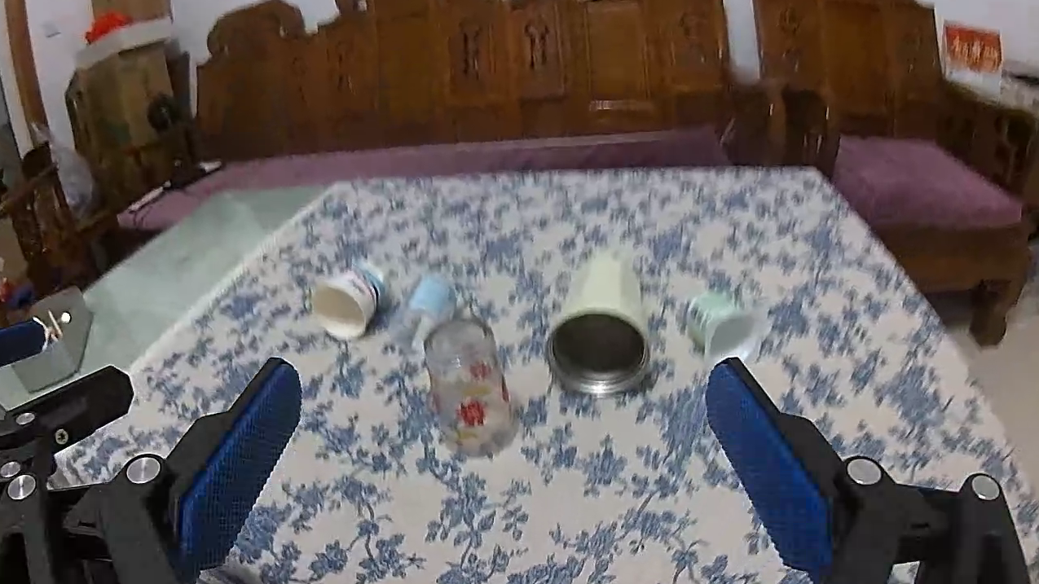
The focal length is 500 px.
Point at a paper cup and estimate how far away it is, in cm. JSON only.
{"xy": [345, 302], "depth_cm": 53.2}
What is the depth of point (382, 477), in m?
0.365
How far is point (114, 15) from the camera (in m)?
1.563
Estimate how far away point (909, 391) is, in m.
0.337
